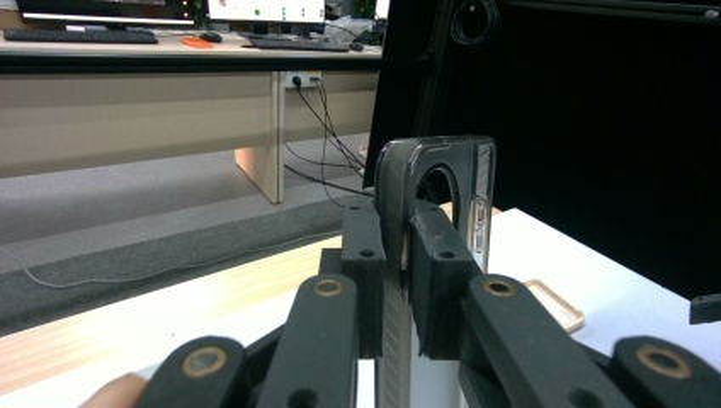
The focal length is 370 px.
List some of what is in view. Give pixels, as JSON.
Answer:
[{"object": "case", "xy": [434, 182]}]

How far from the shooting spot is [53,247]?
4.802 ft

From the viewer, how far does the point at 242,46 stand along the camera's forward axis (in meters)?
1.480

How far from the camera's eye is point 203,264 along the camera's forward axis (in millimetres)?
1467

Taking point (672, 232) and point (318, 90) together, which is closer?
point (672, 232)

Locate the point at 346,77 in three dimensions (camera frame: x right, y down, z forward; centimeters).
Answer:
(-6.7, -60.0, 174.1)

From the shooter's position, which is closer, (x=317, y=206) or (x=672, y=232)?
(x=672, y=232)

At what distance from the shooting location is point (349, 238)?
8.8 centimetres

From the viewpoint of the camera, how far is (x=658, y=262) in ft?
3.102

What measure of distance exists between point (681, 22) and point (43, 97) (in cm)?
182.9

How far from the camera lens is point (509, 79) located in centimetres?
121.8

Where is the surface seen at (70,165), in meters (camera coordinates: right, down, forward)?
(-1.072, -0.143, 1.353)

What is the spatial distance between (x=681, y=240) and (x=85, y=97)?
72.65 inches

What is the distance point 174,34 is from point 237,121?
445 millimetres

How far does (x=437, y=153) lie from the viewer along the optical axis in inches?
4.32

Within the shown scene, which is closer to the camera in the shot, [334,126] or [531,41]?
[531,41]

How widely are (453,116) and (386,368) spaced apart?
1442 mm

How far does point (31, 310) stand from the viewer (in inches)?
47.80
